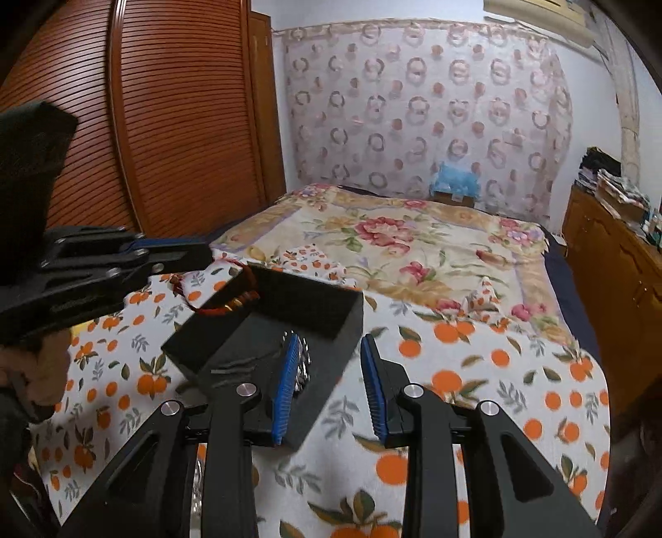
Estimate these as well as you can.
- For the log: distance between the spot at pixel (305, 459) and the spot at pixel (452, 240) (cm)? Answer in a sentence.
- The actual distance between the spot at pixel (305, 459) and the spot at pixel (452, 240) is close to 99.3 cm.
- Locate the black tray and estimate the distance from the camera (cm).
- (315, 306), 23.7 cm
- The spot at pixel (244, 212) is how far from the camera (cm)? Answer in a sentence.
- The spot at pixel (244, 212) lies at roughly 123.8 cm from the camera.
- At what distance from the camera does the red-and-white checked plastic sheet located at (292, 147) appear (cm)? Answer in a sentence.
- I don't see any red-and-white checked plastic sheet in this image.
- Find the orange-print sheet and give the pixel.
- (497, 373)
